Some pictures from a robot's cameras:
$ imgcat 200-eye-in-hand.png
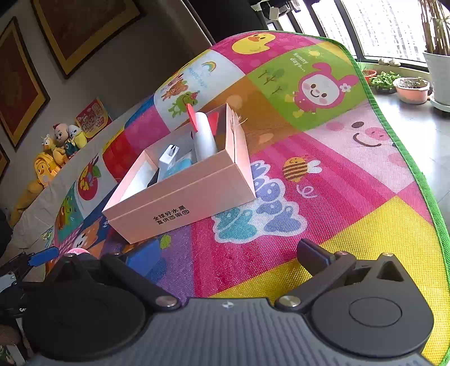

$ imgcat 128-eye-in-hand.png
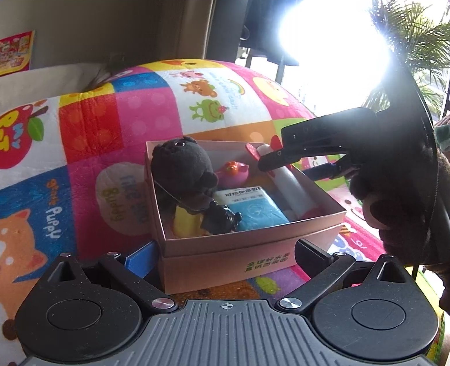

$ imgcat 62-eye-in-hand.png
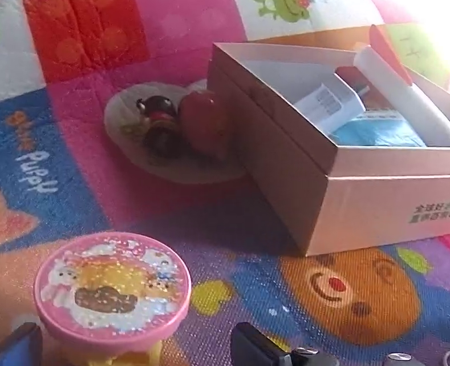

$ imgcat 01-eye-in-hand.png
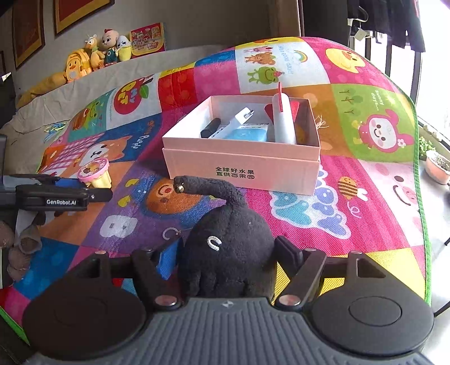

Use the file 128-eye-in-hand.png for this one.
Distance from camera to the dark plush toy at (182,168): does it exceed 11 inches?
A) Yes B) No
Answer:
B)
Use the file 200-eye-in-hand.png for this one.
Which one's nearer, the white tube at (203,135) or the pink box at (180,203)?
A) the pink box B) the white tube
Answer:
A)
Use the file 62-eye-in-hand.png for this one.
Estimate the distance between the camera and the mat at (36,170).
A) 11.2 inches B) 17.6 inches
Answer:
A)
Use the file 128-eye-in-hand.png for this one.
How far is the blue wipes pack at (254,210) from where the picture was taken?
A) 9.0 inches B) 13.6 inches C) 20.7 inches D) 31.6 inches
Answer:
A)
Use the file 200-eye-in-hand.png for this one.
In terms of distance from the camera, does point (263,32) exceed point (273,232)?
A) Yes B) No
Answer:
A)
